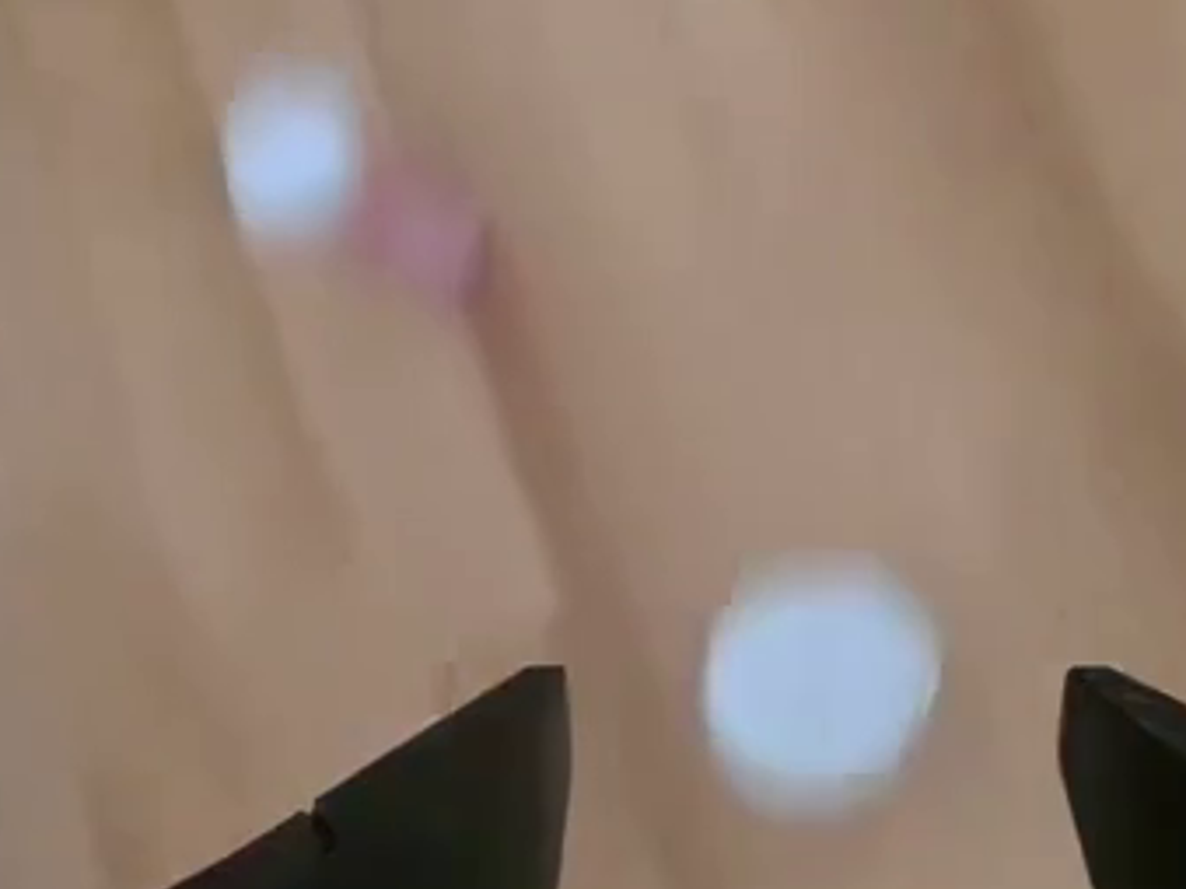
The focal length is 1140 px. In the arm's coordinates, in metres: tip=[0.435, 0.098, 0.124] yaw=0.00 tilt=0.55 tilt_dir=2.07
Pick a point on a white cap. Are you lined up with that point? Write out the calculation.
White cap: pixel (820, 680)
Where the gripper would land: (948, 681)
Offset right in the image ≈ -0.026 m
Offset up in the image ≈ 0.000 m
Image right, in the arm's axes = (cos(yaw), sin(yaw)) = (cos(0.00), sin(0.00)) = (1.000, 0.000)
Image up, in the arm's axes = (-sin(yaw), cos(yaw)) = (0.000, 1.000)
Move = offset right × image right + offset up × image up = -0.026 × (1.000, 0.000) + 0.000 × (0.000, 1.000) = (-0.026, 0.000) m
Target = tip + move = (0.435, 0.098) + (-0.026, 0.000) = (0.409, 0.098) m
Length of the move = √((-0.026)² + 0.000²) = 0.026 m
Lined up (within 0.02 m)? 0.026 ≥ 0.02, so no
